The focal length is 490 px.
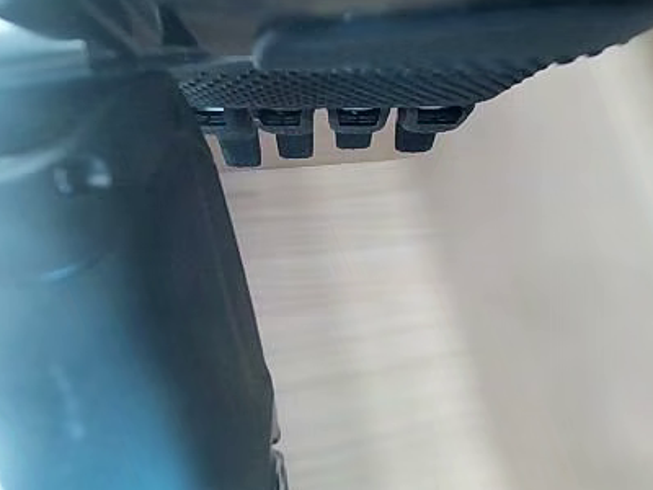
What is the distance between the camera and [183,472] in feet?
0.202

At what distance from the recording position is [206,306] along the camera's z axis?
0.057m

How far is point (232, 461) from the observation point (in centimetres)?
6.6

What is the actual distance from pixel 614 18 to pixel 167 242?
5.6 centimetres

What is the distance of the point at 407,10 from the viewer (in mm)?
48

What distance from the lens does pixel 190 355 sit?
57 mm

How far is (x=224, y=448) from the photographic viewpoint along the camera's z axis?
6.4 cm

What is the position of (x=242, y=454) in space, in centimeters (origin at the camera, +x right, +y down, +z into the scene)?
(-1.1, 2.9, 6.7)

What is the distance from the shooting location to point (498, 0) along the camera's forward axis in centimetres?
4.8

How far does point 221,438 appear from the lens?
63 millimetres

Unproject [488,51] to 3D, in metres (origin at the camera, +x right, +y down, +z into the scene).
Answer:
(0.019, -0.022, 0.057)

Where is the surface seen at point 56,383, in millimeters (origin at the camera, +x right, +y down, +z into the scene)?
(-29, 15, 52)

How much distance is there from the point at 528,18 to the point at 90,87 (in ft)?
0.144

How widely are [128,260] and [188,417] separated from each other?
0.071 feet

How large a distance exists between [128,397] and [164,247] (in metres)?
0.017

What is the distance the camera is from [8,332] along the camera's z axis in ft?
0.162

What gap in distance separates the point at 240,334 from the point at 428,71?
0.041 metres
